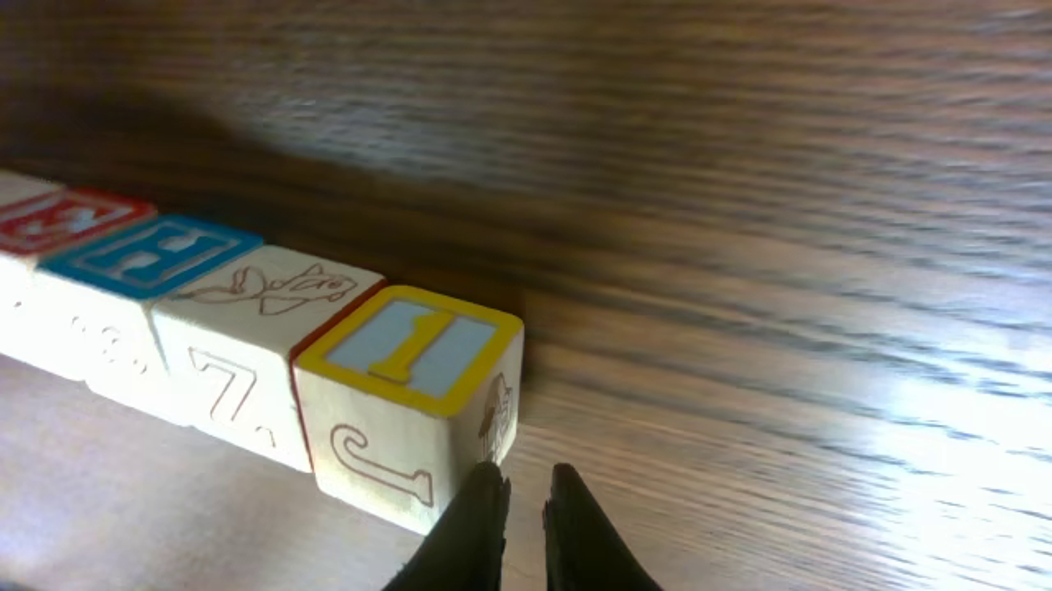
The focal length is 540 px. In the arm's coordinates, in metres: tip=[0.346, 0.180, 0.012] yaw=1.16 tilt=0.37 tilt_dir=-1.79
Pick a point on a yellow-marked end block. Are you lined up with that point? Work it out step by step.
Yellow-marked end block: pixel (411, 370)
Where the gripper would land: (557, 413)
Gap right in the picture: about -0.019 m
Gap up in the picture: about 0.022 m
Picture right, in the arm's axes = (cos(yaw), sin(yaw)) = (cos(1.16), sin(1.16)) = (0.399, 0.917)
Picture up, in the arm's axes = (-sin(yaw), cos(yaw)) = (-0.917, 0.399)
Move = gap right * picture right + gap up * picture up = -0.019 * (0.399, 0.917) + 0.022 * (-0.917, 0.399) = (-0.028, -0.009) m
New position = tip + move = (0.346, 0.180) + (-0.028, -0.009) = (0.318, 0.171) m
Distance to move = sqrt((-0.028)^2 + (-0.009)^2) = 0.029 m
Lined up (within 0.02 m)? 0.029 >= 0.02, so no
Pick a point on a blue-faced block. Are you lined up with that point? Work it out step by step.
Blue-faced block: pixel (104, 281)
Where the gripper would land: (557, 413)
Gap right in the picture: about -0.084 m
Gap up in the picture: about 0.029 m
Picture right, in the arm's axes = (cos(yaw), sin(yaw)) = (cos(1.16), sin(1.16)) = (0.399, 0.917)
Picture up, in the arm's axes = (-sin(yaw), cos(yaw)) = (-0.917, 0.399)
Move = gap right * picture right + gap up * picture up = -0.084 * (0.399, 0.917) + 0.029 * (-0.917, 0.399) = (-0.060, -0.065) m
New position = tip + move = (0.346, 0.180) + (-0.060, -0.065) = (0.286, 0.115) m
Distance to move = sqrt((-0.060)^2 + (-0.065)^2) = 0.088 m
Lined up (within 0.02 m)? 0.088 >= 0.02, so no
